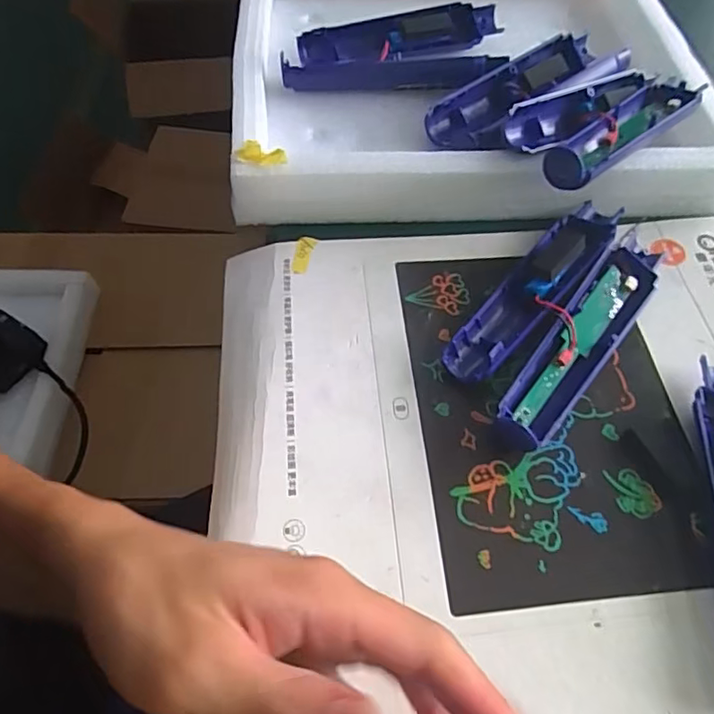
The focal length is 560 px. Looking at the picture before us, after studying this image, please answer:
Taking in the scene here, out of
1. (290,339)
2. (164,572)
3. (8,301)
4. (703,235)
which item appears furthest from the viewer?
(8,301)

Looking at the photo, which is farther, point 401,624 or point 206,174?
point 206,174

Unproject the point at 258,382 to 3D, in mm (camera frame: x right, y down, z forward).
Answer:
(-56, 15, 325)

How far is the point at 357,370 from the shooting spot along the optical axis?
1.079ft

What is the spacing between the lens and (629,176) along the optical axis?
0.37 metres

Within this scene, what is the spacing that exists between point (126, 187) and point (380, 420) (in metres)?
1.23

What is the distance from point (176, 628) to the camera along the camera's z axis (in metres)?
0.16

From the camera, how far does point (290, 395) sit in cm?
31.7

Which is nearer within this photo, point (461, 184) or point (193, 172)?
point (461, 184)

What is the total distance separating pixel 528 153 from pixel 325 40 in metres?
0.21

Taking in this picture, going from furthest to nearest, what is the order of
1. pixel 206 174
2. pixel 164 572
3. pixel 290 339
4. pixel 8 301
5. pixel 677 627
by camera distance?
pixel 206 174 → pixel 8 301 → pixel 290 339 → pixel 677 627 → pixel 164 572

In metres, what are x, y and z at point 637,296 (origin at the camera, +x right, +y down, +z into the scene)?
(0.174, -0.037, 0.341)

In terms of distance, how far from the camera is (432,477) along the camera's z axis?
297 mm

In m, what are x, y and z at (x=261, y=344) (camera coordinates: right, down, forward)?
(-0.057, -0.008, 0.338)

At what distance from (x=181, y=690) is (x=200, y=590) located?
26mm

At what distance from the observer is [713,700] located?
24.4 centimetres

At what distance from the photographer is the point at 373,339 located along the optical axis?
341mm

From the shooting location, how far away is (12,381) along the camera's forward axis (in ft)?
2.12

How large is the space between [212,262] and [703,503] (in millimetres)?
675

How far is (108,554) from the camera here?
0.18 metres

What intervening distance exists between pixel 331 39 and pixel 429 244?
204 millimetres

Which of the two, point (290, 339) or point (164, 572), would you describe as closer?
point (164, 572)
